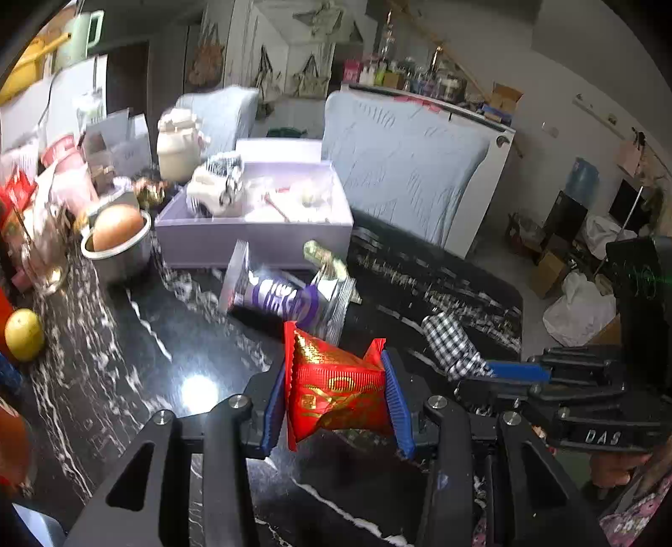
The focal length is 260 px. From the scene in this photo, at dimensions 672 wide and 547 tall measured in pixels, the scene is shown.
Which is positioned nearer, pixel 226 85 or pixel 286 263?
pixel 286 263

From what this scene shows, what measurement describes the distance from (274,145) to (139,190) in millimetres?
351

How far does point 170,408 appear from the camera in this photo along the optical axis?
5.74 inches

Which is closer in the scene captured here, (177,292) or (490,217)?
(177,292)

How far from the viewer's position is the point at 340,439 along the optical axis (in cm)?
15.4

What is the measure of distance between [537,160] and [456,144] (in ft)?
6.77

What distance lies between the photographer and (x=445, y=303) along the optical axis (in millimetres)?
279

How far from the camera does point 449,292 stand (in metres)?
0.29

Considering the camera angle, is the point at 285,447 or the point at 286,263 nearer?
the point at 285,447

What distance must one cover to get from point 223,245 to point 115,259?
0.415 ft

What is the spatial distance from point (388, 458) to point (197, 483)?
0.13 m

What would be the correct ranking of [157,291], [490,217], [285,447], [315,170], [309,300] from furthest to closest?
[490,217] → [315,170] → [157,291] → [309,300] → [285,447]

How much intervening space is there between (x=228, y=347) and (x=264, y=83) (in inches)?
84.92

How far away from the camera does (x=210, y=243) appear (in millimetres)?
252

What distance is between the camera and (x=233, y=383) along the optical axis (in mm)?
176

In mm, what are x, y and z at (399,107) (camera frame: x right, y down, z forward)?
(172, -454, 588)

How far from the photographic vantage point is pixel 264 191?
1.398 ft

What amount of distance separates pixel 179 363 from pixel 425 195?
589 mm

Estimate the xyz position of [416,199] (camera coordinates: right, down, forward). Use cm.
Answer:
(19.4, -18.0, 58.8)

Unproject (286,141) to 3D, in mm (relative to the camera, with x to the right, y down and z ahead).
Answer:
(-124, -333, 584)

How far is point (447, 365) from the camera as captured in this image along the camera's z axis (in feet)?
0.47

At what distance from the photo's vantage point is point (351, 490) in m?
0.12

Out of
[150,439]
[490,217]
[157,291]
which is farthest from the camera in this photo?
[490,217]
